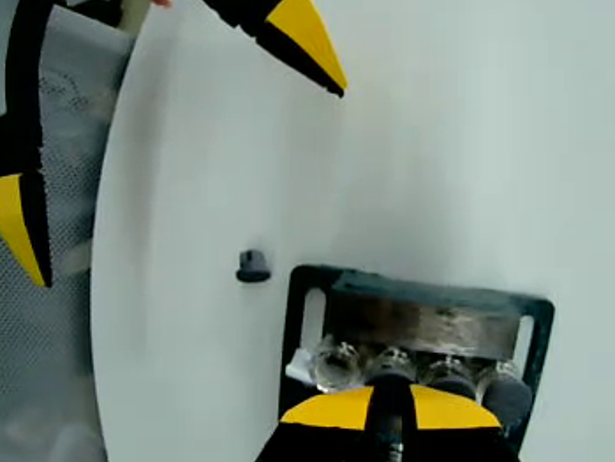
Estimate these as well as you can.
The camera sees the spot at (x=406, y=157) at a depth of 17.7 cm.
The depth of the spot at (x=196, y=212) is 21.3 cm.
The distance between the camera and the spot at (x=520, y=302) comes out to 15.5 cm.
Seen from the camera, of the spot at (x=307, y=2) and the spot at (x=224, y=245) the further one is the spot at (x=224, y=245).
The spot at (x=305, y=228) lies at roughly 19.2 cm from the camera.
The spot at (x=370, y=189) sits 18.2 cm from the camera.
